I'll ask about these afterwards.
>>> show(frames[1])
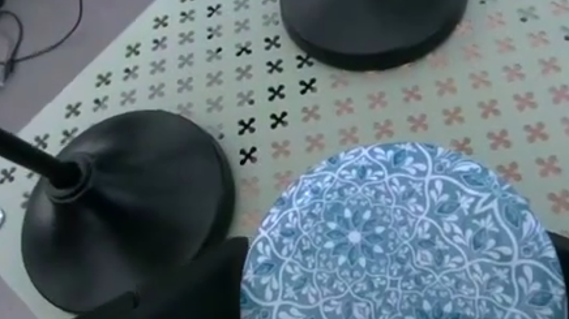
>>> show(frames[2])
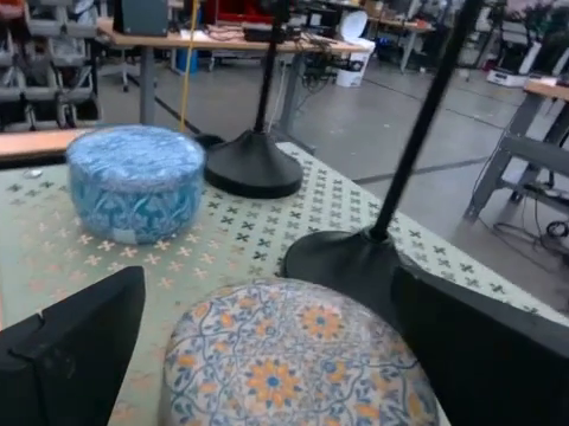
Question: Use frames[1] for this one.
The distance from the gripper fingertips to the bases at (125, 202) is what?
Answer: 73 mm

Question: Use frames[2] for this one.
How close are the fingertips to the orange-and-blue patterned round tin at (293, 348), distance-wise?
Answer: 26 mm

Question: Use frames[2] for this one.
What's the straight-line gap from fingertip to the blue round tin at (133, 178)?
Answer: 77 mm

